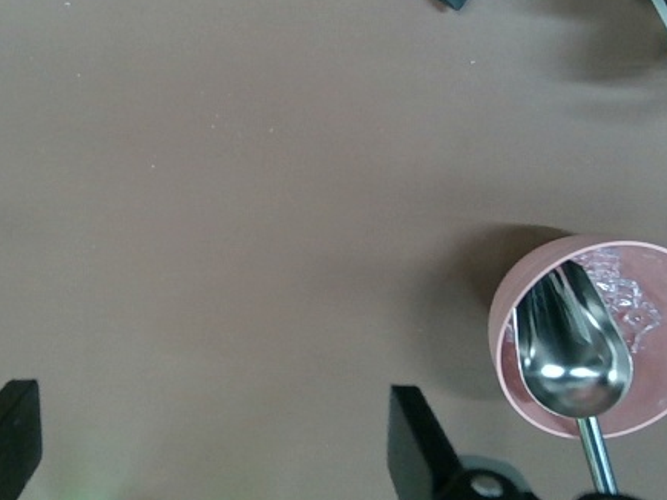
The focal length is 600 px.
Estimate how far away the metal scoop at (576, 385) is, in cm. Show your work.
Physical size ≈ 8.9 cm
Endpoints: (543, 405), (631, 355)
Apparent size = √((631 - 543)² + (405 - 355)²) = 101 px
Distance from the camera = focal length · physical size / apparent size = 600 · 8.9 / 101 = 52.9 cm
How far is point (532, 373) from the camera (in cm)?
55.0
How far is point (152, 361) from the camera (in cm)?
62.5
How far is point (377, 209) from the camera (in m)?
0.584
